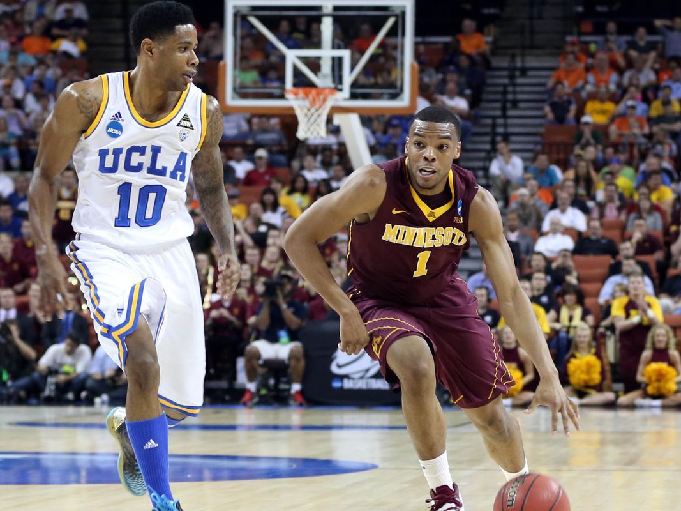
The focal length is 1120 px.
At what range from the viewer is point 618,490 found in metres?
6.30

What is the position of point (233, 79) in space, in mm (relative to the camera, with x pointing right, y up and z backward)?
(-1272, 2098, -13406)

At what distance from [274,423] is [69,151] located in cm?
648

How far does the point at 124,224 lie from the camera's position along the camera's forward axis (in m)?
5.05

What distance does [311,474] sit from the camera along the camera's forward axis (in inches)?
276

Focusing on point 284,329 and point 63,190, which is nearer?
point 284,329

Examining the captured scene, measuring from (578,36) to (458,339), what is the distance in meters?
17.2

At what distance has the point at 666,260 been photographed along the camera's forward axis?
48.9ft

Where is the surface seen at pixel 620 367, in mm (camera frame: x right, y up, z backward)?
(3357, -1345, -13554)

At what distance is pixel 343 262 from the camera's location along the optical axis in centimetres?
1410

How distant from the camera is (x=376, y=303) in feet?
17.5

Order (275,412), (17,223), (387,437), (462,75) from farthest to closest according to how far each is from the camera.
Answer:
1. (462,75)
2. (17,223)
3. (275,412)
4. (387,437)

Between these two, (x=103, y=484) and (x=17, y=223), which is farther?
(x=17, y=223)

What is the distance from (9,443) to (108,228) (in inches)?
182

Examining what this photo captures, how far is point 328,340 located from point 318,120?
8.46 ft

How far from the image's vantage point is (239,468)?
7.34 metres

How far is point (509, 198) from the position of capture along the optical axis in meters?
16.6

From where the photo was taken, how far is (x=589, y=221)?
1507 cm

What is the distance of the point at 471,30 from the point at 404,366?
53.3 ft

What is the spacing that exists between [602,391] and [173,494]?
27.0 feet

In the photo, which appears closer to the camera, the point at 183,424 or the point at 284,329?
the point at 183,424

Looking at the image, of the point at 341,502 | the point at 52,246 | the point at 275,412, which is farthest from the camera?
the point at 275,412

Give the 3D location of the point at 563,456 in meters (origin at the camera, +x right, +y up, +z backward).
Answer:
(1.59, -1.42, -8.01)
